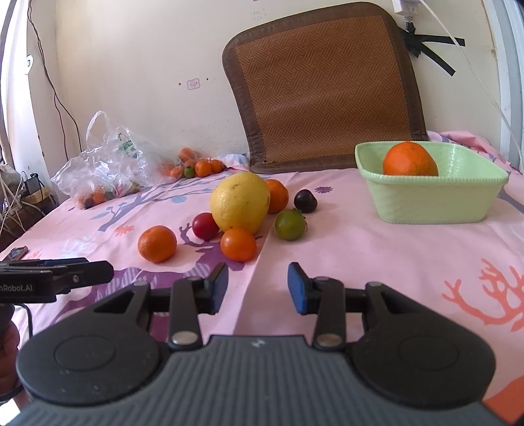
With a barrier placed midway between the green fruit at pixel x=290, y=223 and the red fruit at pixel x=204, y=226, which side of it in the image, left or right, would the arm reach to grab the green fruit at pixel x=290, y=223?
right
If the gripper drifted off the green fruit at pixel x=290, y=223 and ended up over the red fruit at pixel x=204, y=226, which way did it drift, left or right?
left
If this photo were rotated 90 degrees clockwise, would the green basket at pixel x=444, y=199 end up nearer the bottom or top?
bottom
In the picture, is moving to the green basket at pixel x=444, y=199 from the centre a move away from or towards the right edge?
towards
